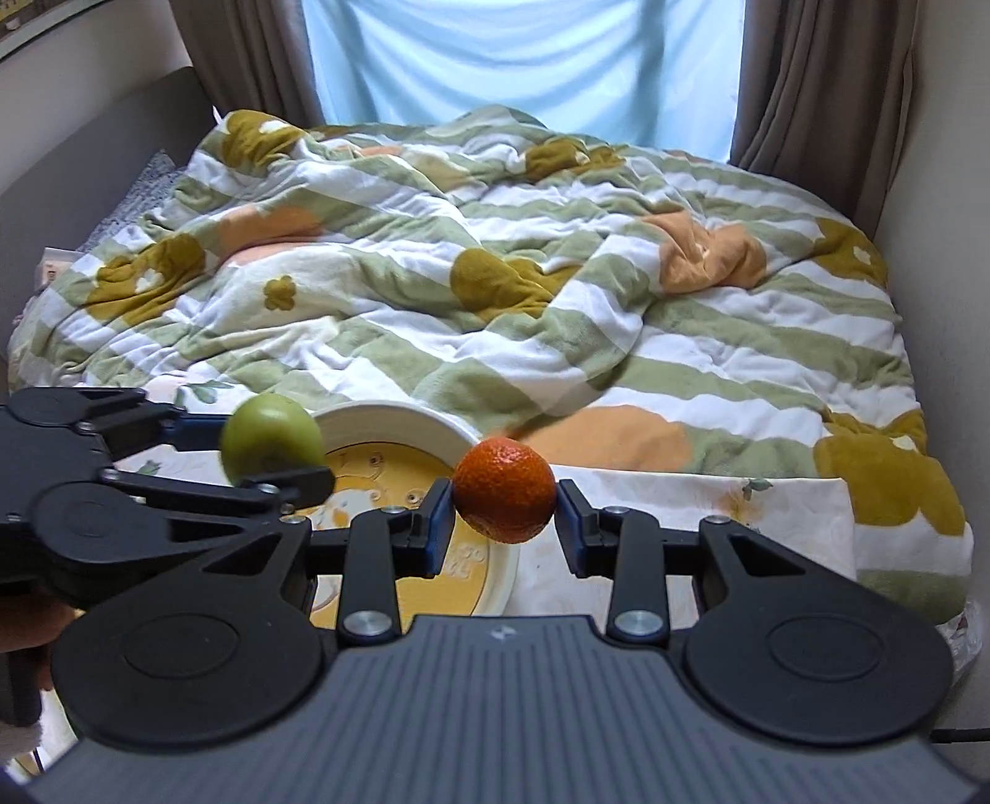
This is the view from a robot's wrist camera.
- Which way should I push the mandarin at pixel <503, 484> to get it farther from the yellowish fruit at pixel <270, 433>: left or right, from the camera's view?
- right
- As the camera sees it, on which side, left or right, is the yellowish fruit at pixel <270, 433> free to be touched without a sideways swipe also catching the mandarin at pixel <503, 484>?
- left
